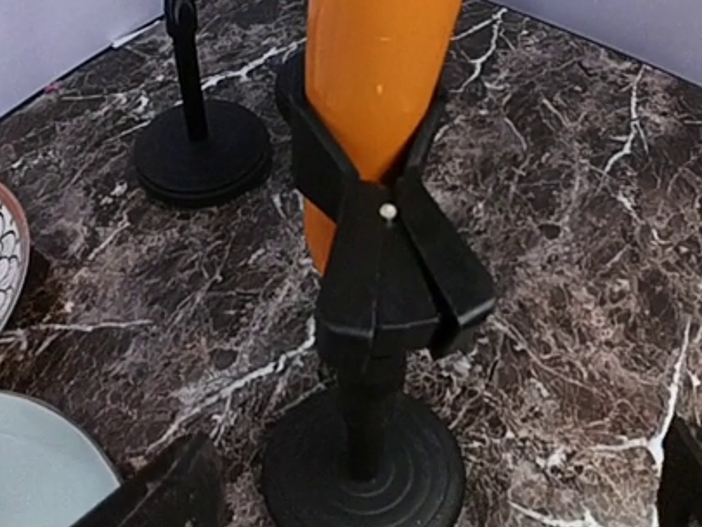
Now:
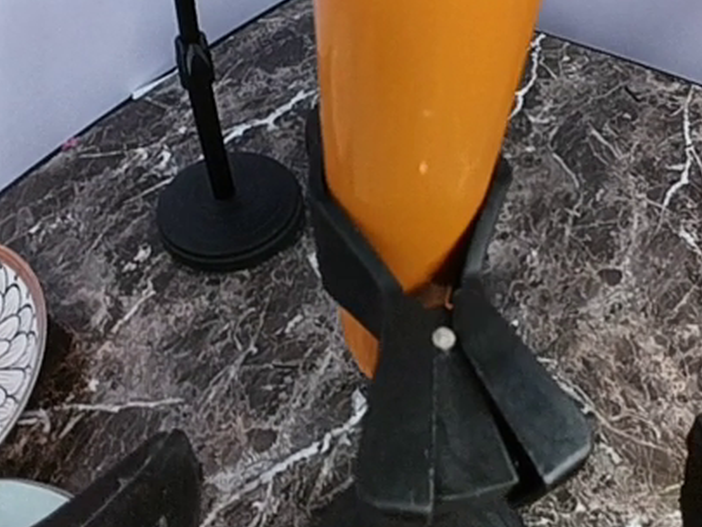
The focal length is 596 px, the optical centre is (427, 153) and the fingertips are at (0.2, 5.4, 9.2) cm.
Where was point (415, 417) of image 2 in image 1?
[363, 265]
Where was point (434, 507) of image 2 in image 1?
[374, 334]
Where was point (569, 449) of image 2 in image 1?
[479, 300]
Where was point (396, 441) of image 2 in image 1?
[347, 282]
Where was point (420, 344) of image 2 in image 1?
[369, 213]
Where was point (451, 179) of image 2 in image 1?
[401, 95]
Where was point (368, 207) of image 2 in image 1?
[336, 113]
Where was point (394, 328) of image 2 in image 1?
[351, 201]
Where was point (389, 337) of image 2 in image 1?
[346, 207]
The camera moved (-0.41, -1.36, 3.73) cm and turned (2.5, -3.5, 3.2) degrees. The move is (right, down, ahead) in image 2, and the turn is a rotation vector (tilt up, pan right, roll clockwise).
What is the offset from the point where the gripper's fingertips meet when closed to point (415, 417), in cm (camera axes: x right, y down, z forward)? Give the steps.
Match in image 1: (363, 265)
Lens distortion: too large to triangulate
Estimated depth ≈ 8.8 cm
Right of the camera ≈ -0.2 cm
Down from the camera ≈ 4.2 cm
From the fingertips = (right, down, depth) - fingertips = (-0.2, 4.2, 8.8) - (0.2, 5.4, 9.2) = (-0.4, -1.2, -0.4) cm
Between the fingers? maybe
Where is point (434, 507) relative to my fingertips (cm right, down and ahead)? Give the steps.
Match in image 1: (374, 334)
Lens distortion: too large to triangulate
Estimated depth ≈ 8.0 cm
Right of the camera ≈ 0.1 cm
Down from the camera ≈ 5.4 cm
From the fingertips = (right, down, depth) - fingertips = (0.1, 5.4, 8.0) - (0.2, 5.4, 9.2) = (-0.1, 0.0, -1.2) cm
Between the fingers? yes
